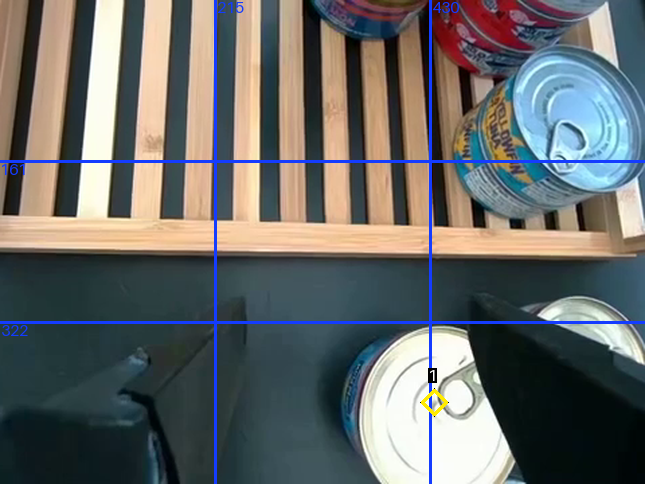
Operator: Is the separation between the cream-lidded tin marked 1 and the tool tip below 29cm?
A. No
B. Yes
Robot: B. Yes
